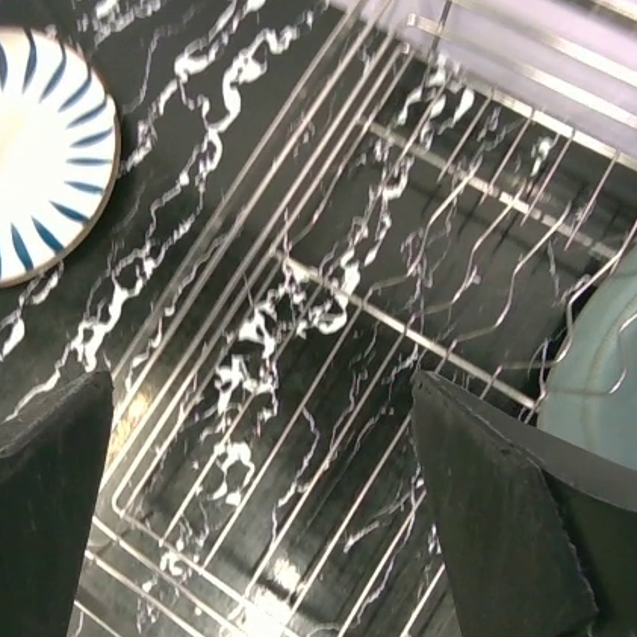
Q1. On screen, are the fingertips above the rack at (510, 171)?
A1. No.

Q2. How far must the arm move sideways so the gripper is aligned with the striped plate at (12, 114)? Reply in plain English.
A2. I'd say 190 millimeters left.

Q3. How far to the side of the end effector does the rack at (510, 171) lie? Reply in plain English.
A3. About 172 millimeters right.

